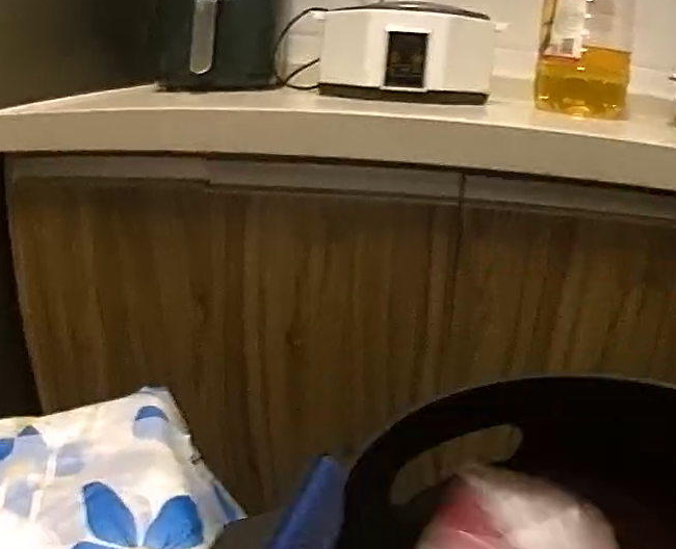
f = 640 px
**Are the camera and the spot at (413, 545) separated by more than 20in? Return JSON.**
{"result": false}

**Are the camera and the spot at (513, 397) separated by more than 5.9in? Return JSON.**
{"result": true}

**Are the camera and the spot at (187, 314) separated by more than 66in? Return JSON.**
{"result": false}

